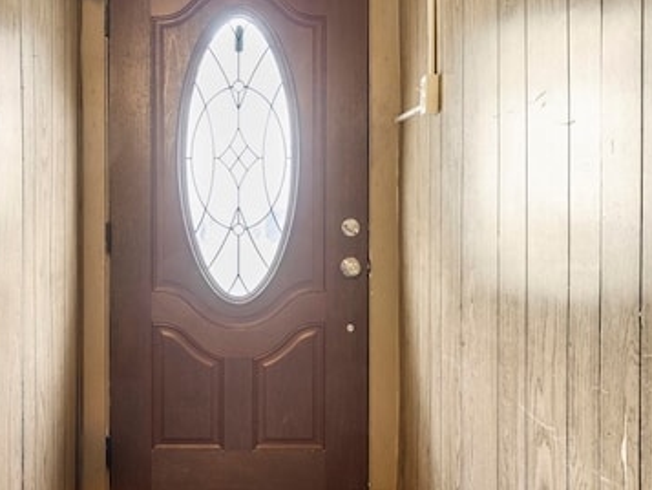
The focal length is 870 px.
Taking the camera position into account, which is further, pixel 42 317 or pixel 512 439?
pixel 42 317

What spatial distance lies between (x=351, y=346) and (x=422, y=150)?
0.85m

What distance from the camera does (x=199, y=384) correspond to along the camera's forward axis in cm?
325

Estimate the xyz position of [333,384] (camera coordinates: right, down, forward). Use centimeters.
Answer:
(2, 52, 329)

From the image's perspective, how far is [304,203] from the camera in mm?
3252

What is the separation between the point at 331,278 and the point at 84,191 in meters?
0.98

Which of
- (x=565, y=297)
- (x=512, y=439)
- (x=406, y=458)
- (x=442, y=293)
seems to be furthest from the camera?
(x=406, y=458)

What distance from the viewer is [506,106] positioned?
1.96 metres

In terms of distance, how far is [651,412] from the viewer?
1.28m

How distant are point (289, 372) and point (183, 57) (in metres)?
1.24

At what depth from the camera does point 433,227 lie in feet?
8.83

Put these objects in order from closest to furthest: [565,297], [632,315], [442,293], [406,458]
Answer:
[632,315] → [565,297] → [442,293] → [406,458]

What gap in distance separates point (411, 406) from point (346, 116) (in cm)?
108

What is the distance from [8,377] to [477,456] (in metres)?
1.22

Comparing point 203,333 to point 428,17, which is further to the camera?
point 203,333

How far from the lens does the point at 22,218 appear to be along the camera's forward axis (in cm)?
237

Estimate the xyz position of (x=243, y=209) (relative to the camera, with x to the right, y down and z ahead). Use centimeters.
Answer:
(-31, -13, 324)

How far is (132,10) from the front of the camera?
315cm

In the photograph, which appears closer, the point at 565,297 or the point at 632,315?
the point at 632,315

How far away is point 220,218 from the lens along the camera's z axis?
10.6 ft

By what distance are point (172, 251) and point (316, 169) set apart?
0.62 m

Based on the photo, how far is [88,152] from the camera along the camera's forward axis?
10.4 feet

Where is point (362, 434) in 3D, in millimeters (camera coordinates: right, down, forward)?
(132, 704, 3303)
